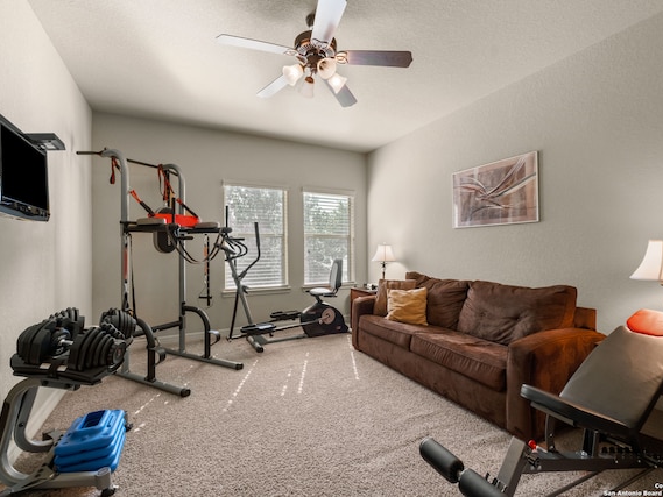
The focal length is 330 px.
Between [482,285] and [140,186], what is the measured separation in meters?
4.08

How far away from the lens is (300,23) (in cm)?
239

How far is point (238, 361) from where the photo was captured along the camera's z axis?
3.43 m

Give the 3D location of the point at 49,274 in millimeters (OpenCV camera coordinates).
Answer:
(-2061, 187, 2383)

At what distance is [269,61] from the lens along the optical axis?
2856mm

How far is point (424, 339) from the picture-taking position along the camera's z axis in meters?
2.74

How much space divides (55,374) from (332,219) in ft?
13.9

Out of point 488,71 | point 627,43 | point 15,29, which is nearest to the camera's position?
point 15,29

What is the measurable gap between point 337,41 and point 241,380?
117 inches

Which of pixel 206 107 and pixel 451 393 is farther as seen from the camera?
pixel 206 107

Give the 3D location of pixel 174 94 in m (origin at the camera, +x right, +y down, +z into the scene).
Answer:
(-1.66, -1.62, 3.44)

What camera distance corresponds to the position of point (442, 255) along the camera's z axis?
415 centimetres

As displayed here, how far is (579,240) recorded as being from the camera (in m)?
2.77

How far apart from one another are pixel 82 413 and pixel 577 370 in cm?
329

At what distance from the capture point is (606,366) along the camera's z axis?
1798 millimetres

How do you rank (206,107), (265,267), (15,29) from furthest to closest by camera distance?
1. (265,267)
2. (206,107)
3. (15,29)

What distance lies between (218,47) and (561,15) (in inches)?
100

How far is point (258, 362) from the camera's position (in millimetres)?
3389

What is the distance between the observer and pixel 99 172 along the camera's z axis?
381cm

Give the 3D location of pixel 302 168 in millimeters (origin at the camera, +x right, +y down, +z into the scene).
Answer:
(-453, -1248, 5061)

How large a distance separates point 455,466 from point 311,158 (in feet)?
15.1

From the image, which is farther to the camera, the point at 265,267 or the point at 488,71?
the point at 265,267

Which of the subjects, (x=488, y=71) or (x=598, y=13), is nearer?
(x=598, y=13)
